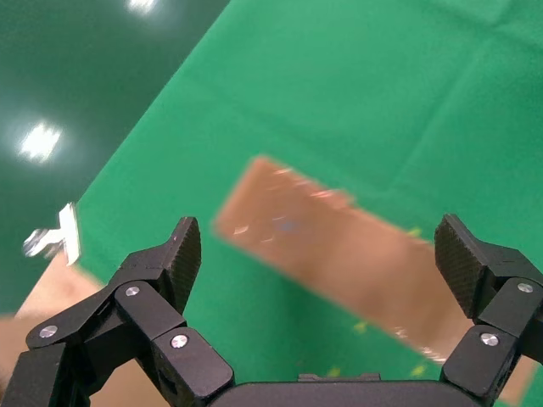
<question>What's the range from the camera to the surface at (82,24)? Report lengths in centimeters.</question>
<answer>Its depth is about 52.7 centimeters.</answer>
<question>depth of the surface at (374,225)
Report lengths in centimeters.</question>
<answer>Roughly 42.0 centimeters from the viewpoint.</answer>
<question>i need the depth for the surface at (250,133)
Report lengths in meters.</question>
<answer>The camera is 0.471 meters from the surface at (250,133).</answer>
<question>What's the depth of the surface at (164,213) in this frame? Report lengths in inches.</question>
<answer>Maybe 18.4 inches.</answer>
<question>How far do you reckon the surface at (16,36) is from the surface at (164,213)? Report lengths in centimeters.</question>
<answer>That's roughly 33.7 centimeters.</answer>
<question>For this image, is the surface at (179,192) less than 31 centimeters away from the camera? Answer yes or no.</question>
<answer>No.</answer>
